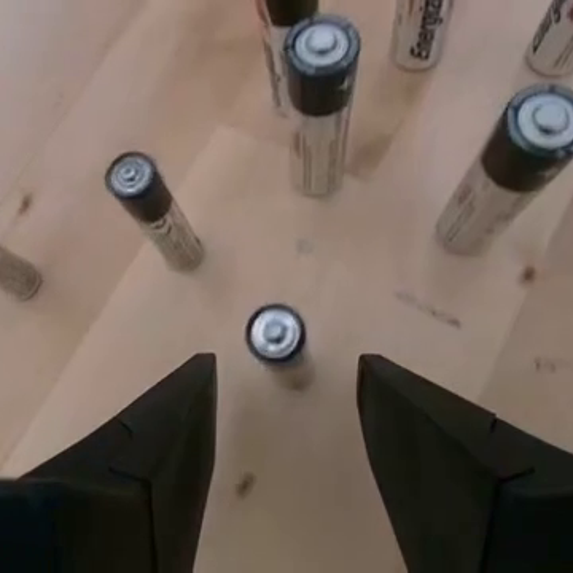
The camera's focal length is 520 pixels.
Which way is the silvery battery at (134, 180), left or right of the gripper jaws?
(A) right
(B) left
(B) left
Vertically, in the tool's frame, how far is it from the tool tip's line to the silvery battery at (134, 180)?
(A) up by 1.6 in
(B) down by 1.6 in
(A) up by 1.6 in
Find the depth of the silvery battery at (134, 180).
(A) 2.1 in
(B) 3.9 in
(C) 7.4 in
(B) 3.9 in
